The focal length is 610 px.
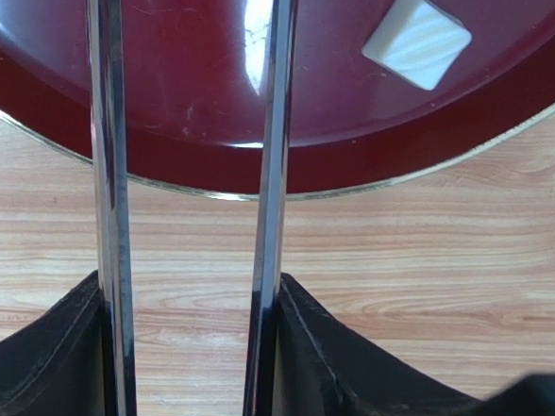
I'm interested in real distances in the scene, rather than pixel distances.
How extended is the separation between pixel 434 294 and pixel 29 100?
197 mm

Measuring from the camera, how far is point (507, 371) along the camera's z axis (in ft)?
1.062

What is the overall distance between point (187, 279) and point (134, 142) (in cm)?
7.4

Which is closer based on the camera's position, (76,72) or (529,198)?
(76,72)

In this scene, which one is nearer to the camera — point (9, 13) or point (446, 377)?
point (9, 13)

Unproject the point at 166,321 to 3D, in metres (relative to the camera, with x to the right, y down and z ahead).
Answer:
(-0.052, 0.053, 0.279)

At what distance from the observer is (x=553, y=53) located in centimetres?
23.2

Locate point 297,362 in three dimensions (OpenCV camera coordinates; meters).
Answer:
(0.003, 0.023, 0.092)

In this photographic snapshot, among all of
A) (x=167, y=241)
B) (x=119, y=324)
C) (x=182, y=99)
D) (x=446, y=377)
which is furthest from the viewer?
(x=446, y=377)

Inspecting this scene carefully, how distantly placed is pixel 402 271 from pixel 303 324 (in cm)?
18.7

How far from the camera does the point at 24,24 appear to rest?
20.3 cm

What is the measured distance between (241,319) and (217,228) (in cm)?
5.0

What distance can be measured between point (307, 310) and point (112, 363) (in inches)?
1.67

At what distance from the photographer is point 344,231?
0.883 ft

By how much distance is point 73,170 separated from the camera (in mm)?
236

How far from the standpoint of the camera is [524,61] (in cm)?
23.8

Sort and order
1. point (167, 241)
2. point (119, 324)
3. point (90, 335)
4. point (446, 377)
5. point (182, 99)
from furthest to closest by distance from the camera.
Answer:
point (446, 377) → point (167, 241) → point (182, 99) → point (119, 324) → point (90, 335)

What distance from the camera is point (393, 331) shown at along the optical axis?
30.1 cm

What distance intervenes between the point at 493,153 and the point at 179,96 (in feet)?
0.425

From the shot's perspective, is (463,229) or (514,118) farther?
(463,229)

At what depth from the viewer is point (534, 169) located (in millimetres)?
268

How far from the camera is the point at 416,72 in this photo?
0.218 m

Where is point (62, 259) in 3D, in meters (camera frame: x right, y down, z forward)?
(-0.094, 0.023, 0.255)
